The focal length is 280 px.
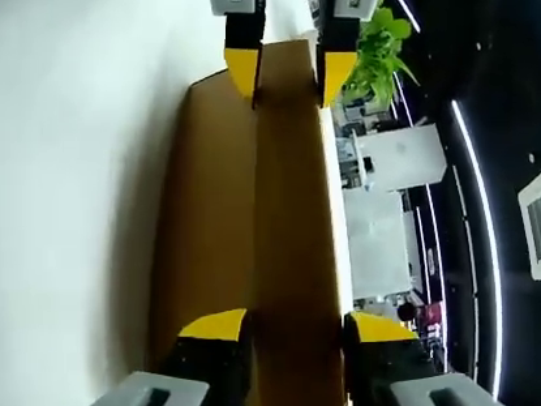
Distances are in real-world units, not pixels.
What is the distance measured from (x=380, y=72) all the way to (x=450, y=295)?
17.577ft

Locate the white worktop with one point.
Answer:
(20,172)

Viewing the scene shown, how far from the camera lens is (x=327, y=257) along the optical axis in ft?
0.387

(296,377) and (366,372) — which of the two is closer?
(366,372)

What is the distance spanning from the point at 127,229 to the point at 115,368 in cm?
9.5

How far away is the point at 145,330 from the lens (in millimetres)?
162

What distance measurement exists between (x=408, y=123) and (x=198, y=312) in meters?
5.285

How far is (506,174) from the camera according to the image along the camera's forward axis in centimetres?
242.9

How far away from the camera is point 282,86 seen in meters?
0.169

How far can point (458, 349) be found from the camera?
3991 millimetres

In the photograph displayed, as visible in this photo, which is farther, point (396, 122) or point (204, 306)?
point (396, 122)

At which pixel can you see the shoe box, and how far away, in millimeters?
[267, 251], 126 millimeters

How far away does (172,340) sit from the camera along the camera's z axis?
0.478 ft

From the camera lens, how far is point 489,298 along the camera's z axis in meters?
3.117

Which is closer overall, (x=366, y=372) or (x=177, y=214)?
(x=366, y=372)

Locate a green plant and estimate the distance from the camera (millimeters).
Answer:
[378, 55], 618 millimeters

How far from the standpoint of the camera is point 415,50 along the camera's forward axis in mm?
3929

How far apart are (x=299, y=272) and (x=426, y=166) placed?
5.282 m

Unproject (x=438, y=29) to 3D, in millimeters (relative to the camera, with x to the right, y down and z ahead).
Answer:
(2598, -2702, 3055)

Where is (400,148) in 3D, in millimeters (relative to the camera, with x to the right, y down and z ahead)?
(2389, -995, 4577)
